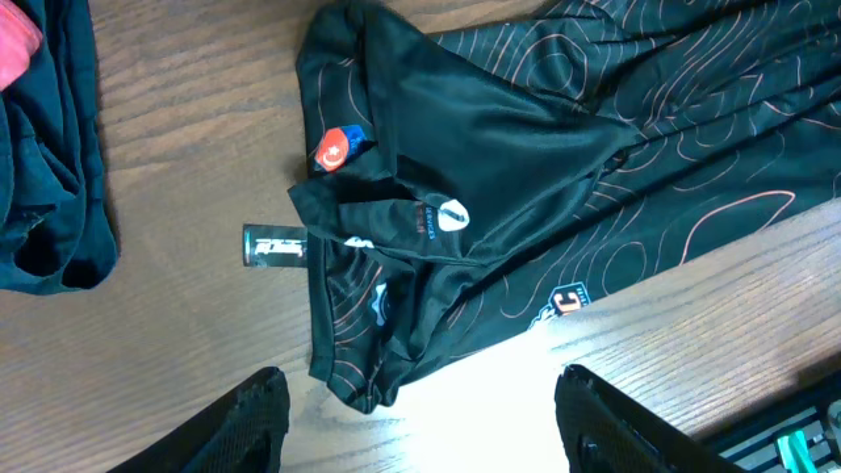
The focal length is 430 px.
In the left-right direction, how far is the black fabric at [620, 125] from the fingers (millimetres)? 139 millimetres right, more or less.
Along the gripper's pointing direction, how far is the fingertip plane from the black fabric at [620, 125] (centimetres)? Around 23.3 centimetres forward.
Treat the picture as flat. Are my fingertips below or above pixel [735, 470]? The fingertips appear above pixel [735, 470] in the picture.
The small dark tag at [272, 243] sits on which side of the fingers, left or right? Pretty sure it's left.
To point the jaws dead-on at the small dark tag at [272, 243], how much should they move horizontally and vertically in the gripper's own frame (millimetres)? It's 111 millimetres left and 70 millimetres down.
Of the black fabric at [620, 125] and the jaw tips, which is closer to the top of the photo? The black fabric at [620, 125] is closer to the top edge than the jaw tips.
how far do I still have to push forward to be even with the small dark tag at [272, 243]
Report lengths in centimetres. Approx. 20.8 centimetres.
